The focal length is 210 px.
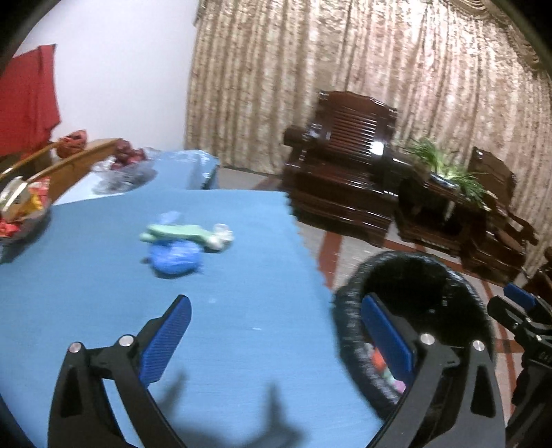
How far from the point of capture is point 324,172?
53.43 inches

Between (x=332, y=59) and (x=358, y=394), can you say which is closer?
(x=358, y=394)

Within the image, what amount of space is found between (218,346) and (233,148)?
2.270m

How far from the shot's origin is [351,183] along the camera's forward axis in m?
1.234

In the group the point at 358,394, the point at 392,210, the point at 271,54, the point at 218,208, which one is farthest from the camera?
the point at 271,54

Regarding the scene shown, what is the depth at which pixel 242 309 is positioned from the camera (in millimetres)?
280

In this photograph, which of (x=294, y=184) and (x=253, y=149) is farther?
(x=253, y=149)

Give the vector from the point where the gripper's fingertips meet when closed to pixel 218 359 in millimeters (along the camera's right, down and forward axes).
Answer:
(-68, 114, 82)

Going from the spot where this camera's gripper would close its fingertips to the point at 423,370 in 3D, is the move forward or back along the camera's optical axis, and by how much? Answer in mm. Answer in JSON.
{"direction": "back", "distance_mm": 84}

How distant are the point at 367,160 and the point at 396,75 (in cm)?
94.4

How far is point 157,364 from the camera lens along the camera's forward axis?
2.54 inches

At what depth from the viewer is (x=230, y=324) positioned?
0.258m

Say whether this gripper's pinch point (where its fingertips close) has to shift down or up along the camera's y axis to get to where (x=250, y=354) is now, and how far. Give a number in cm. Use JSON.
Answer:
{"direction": "down", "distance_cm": 11.1}

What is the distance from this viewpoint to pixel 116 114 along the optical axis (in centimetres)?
120.8

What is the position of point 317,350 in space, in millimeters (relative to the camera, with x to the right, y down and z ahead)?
(52, 149, 239)

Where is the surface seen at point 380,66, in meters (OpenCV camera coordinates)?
(0.942, -1.520, 1.276)

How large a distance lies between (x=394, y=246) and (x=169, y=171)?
142.9 cm

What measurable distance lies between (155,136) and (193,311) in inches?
87.00

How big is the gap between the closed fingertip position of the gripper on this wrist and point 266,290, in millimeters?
193

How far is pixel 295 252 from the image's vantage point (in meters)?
0.403

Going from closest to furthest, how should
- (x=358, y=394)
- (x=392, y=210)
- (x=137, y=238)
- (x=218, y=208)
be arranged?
(x=358, y=394), (x=137, y=238), (x=218, y=208), (x=392, y=210)

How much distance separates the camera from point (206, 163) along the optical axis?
3.167 ft

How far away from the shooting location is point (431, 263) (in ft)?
1.162

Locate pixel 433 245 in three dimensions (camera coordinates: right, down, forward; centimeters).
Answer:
(131.1, 8.9, 141.1)

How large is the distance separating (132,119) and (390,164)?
214.0cm

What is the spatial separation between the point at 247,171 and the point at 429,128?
1.934 m

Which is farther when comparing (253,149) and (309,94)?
(253,149)
